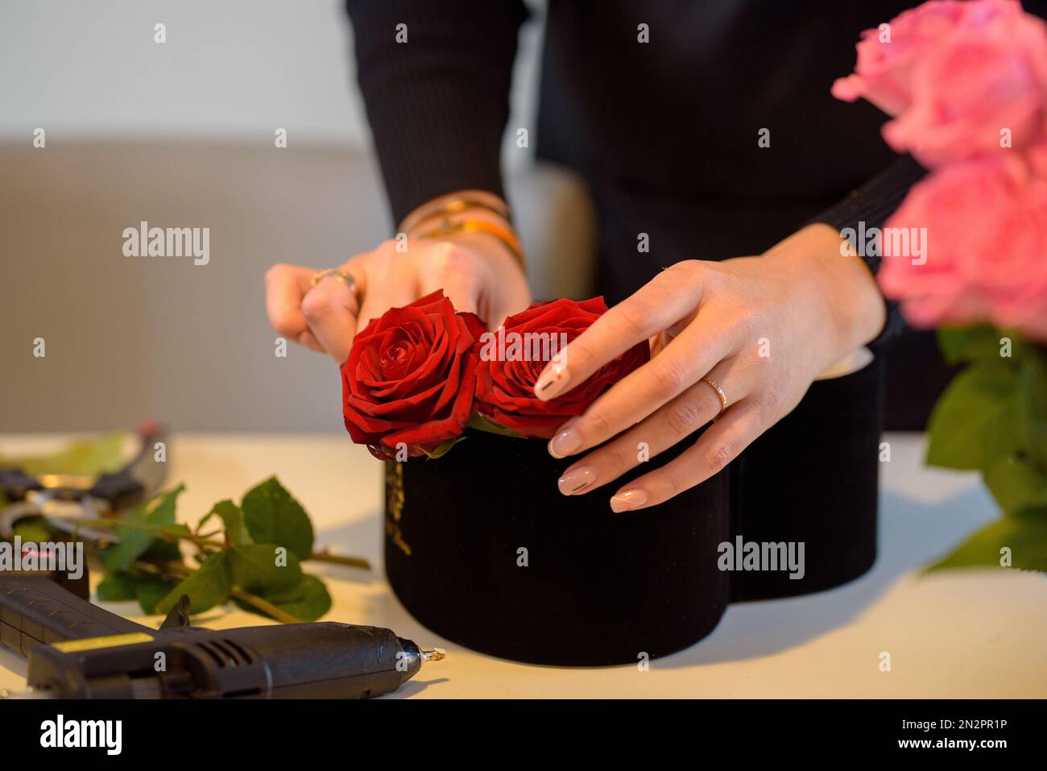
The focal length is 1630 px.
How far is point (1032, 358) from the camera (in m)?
0.545
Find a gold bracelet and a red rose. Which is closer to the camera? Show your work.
Gold bracelet: at (480, 227), depth ≈ 91.8 cm
Red rose: at (531, 358), depth ≈ 67.4 cm
Depths: 67.4 < 91.8
Closer to the camera: red rose
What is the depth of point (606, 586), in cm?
71.6
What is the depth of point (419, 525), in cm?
75.1
